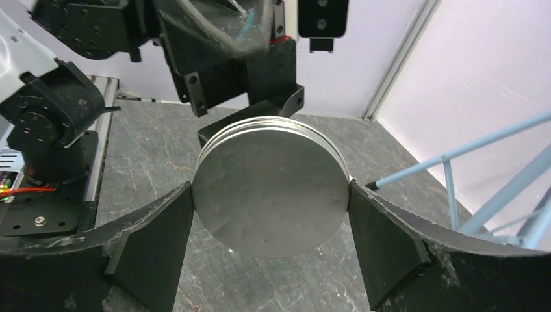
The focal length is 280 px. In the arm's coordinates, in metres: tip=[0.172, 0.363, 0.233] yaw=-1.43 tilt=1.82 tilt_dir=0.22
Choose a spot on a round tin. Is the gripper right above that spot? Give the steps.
Round tin: at (273, 188)
Going straight down, the gripper lands at: (271, 188)
Error right in the image ~ -0.002 m
Error up in the image ~ -0.011 m
Image right, in the arm's axes = (cos(yaw), sin(yaw)) = (cos(-1.43), sin(-1.43)) = (0.140, -0.990)
Image up, in the arm's axes = (-sin(yaw), cos(yaw)) = (0.990, 0.140)
Move = error right * image right + error up * image up = -0.002 * (0.140, -0.990) + (-0.011) * (0.990, 0.140) = (-0.011, 0.000) m
Target = tip + move = (0.172, 0.363) + (-0.011, 0.000) = (0.161, 0.363) m
Length of the move = sqrt((-0.011)**2 + 0.000**2) = 0.011 m
Lined up (within 0.02 m)? 0.011 < 0.02, so yes
